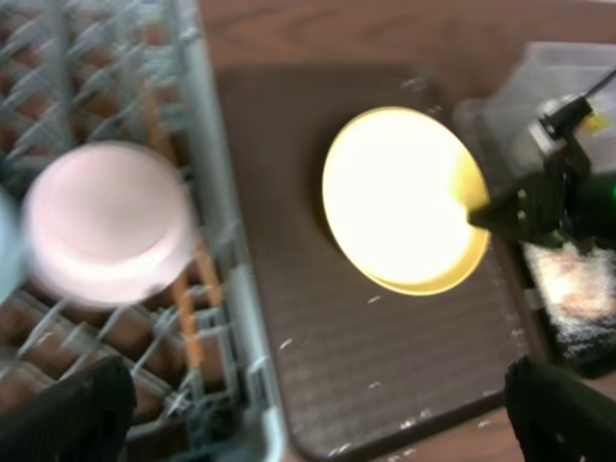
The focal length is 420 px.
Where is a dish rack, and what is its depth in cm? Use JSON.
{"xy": [34, 76], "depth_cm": 36.2}
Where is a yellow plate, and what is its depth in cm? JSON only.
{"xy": [404, 186], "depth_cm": 46.7}
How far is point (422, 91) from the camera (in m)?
0.53
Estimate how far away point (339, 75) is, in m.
0.49
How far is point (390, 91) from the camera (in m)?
0.51
